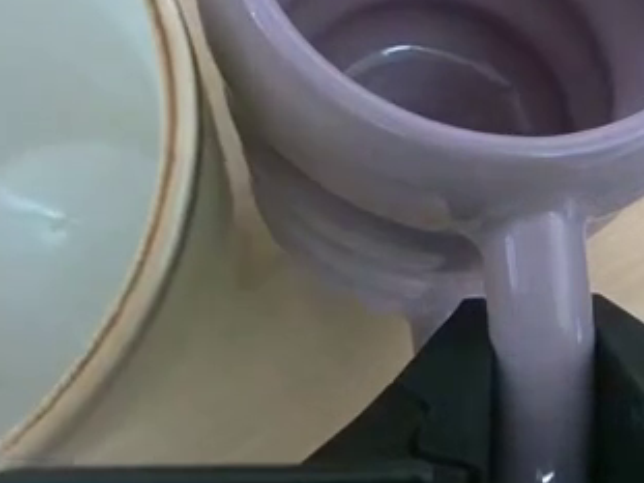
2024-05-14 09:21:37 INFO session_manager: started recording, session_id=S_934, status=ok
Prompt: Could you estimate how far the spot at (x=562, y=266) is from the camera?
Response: 3.2in

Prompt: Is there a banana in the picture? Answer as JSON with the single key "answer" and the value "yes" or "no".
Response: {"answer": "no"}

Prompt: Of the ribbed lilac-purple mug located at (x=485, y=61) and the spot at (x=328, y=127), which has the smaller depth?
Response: the spot at (x=328, y=127)

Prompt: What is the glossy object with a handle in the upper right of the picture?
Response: A lilac-purple mug

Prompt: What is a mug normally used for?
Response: It is used for drinking beverages such as coffee or tea.

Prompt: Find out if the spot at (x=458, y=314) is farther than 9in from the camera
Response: no

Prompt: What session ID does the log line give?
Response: S_934

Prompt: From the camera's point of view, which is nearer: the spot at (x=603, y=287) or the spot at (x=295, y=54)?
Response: the spot at (x=295, y=54)

